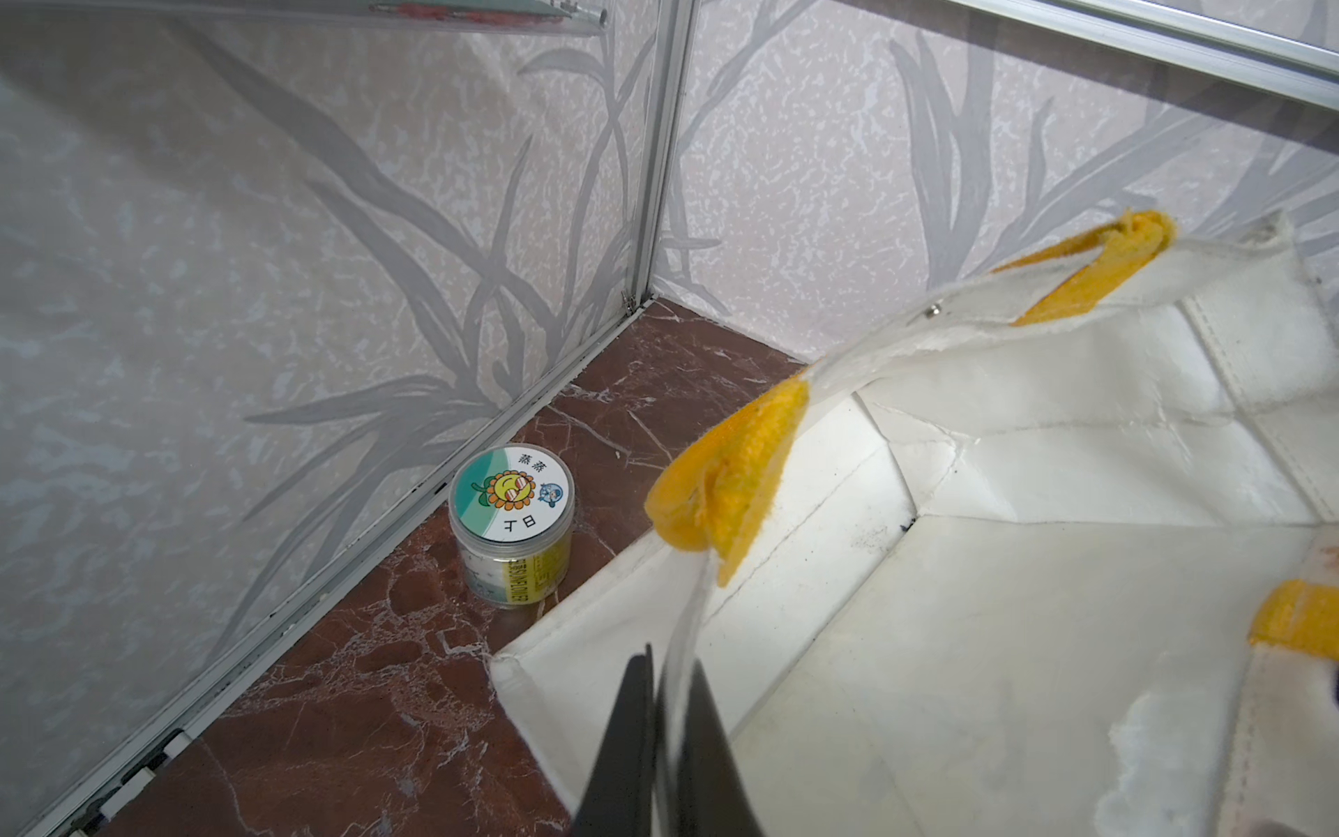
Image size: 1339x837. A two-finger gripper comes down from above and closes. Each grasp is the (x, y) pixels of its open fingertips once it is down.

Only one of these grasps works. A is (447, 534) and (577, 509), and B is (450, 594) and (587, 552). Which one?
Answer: A

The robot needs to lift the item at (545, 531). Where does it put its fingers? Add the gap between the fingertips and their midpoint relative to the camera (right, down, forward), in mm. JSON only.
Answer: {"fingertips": [[447, 527], [577, 511]], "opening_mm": 90, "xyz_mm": [-110, 70, 341]}

